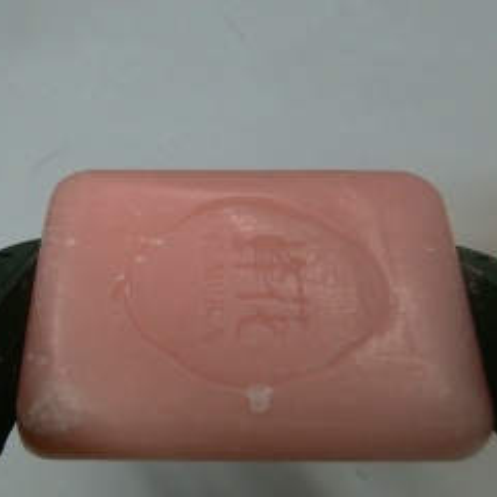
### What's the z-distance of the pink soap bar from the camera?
About 7.5 cm from the camera.

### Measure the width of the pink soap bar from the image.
Roughly 5.1 cm.

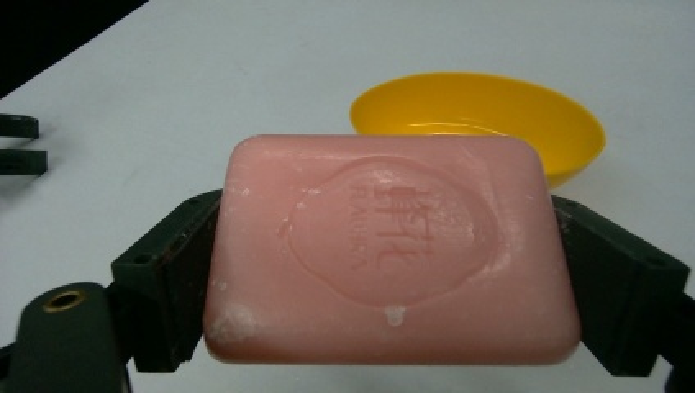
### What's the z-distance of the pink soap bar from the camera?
About 7.5 cm from the camera.

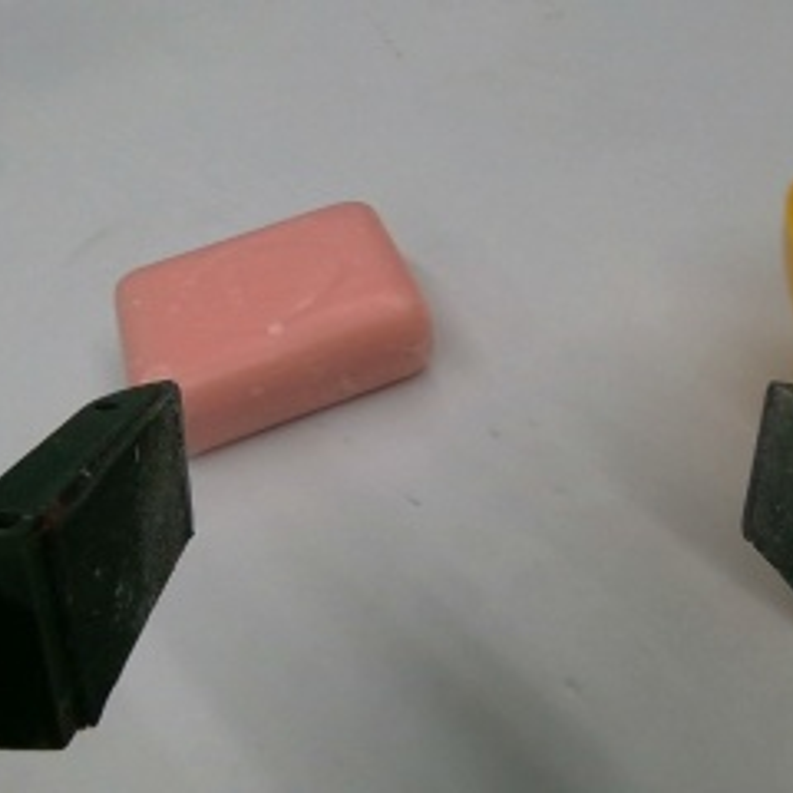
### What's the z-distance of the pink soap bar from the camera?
About 17.8 cm from the camera.

